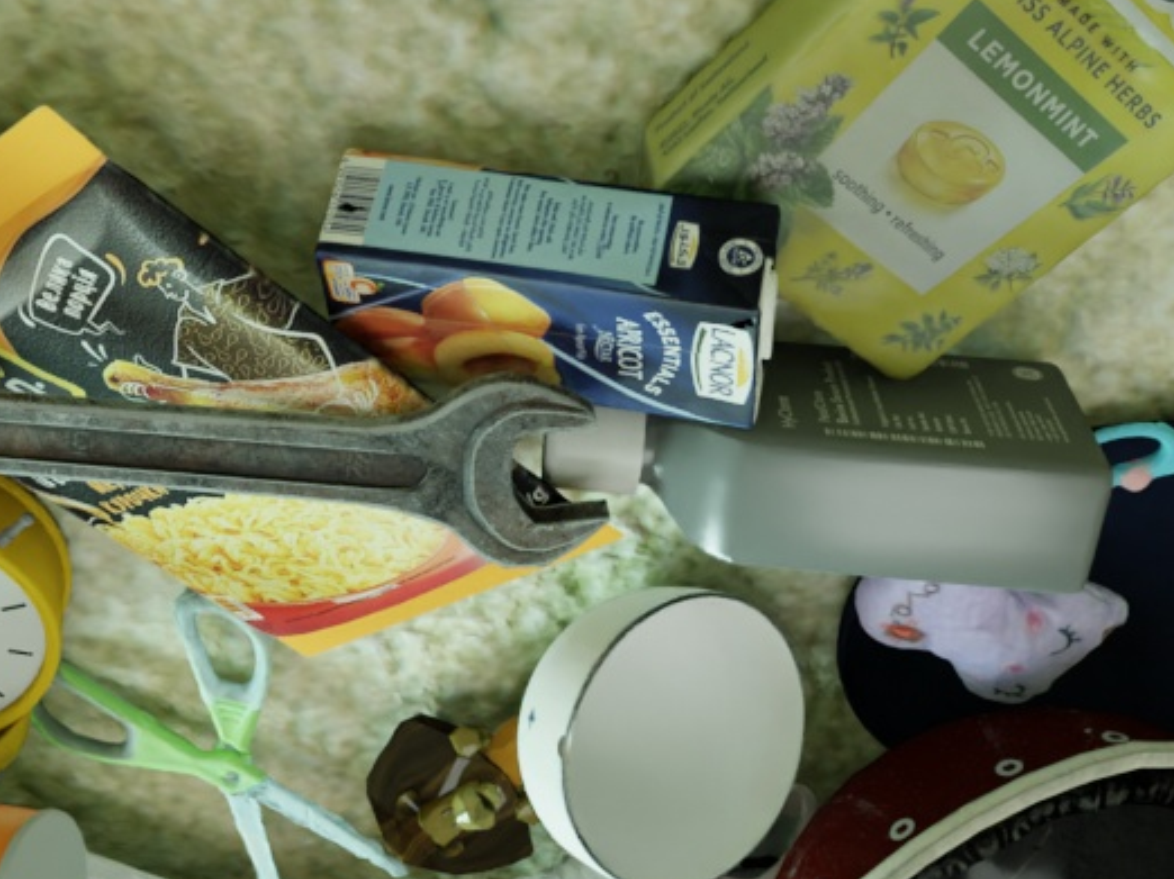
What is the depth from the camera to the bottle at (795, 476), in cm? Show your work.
Opposite edges: (546, 437), (1109, 484)
Physical span parallel to the image plane: about 18.2 cm
Span in pixels = sqrt((1109 - 546)^2 + (484 - 437)^2) = 565 px
Focal length: about 2060 px
Depth = focal length * physical span / span in pixels = 2060 * 18.2 / 565 = 66.4 cm
